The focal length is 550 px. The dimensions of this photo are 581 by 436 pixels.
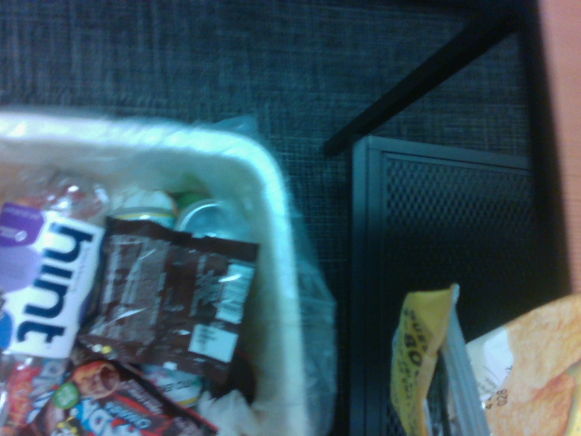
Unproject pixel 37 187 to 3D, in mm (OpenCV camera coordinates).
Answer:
(-167, -16, 365)

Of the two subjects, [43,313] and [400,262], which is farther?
[400,262]

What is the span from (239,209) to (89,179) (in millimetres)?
105

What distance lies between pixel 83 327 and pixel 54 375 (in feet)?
0.107

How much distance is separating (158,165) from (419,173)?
273 mm

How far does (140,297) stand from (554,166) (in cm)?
27.2

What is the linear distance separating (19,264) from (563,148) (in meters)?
0.338

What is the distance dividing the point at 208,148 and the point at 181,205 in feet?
0.238

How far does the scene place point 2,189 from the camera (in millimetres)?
358

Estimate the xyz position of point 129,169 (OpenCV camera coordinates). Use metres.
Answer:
(-0.109, -0.029, 0.370)

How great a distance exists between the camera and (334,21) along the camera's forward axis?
0.573 metres

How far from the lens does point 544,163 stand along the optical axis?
33.5 centimetres

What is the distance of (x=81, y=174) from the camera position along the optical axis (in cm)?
37.0

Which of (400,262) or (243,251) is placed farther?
(400,262)

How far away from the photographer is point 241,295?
15.11 inches

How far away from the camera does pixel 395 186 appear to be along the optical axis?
1.739 ft

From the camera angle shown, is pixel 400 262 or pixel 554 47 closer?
pixel 554 47

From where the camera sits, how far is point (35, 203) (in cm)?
36.3

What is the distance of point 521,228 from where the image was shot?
1.865 feet

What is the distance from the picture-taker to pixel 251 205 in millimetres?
393

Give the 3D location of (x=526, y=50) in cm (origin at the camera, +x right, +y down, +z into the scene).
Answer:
(14.4, -10.0, 34.3)
